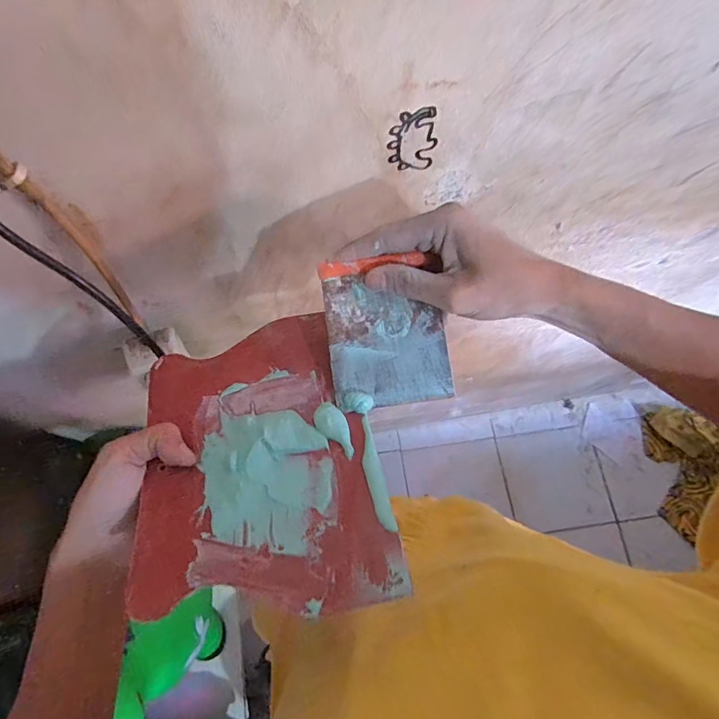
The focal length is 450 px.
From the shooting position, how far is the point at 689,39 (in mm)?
305

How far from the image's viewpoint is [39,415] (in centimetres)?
66.9

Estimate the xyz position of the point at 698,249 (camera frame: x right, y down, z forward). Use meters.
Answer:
(0.415, -0.132, 0.580)

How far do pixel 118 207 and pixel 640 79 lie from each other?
38.2cm

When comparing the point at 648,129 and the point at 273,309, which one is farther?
the point at 273,309

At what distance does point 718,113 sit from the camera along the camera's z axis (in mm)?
374

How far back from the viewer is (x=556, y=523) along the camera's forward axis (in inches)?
54.50

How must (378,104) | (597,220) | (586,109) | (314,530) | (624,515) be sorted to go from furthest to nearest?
(624,515), (597,220), (586,109), (378,104), (314,530)

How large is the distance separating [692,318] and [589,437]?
1.28 metres

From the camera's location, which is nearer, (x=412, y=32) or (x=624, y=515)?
(x=412, y=32)

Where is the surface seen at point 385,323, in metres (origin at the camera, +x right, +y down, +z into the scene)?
(0.017, -0.023, 0.312)

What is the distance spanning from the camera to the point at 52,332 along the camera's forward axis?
0.50 m

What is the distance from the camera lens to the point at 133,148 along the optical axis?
307mm

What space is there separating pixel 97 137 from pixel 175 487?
0.745 ft

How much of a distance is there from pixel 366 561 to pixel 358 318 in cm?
15.6

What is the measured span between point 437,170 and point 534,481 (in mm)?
1237

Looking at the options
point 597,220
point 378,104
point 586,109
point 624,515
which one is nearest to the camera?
point 378,104

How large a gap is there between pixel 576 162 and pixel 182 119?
306mm

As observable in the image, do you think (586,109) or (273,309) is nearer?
(586,109)

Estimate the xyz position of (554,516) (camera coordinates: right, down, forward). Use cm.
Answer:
(59.8, 49.0, 138.6)

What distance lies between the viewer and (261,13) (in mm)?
240

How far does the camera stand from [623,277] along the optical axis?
60.3cm

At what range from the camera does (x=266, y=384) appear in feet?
1.03
